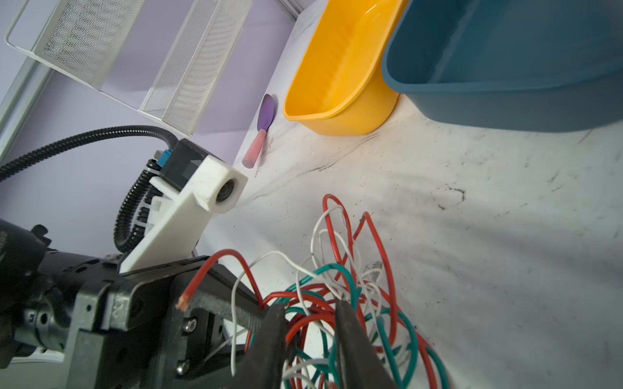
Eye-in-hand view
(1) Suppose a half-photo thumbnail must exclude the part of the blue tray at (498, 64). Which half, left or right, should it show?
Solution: Left.
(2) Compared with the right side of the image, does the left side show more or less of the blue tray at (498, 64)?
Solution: Less.
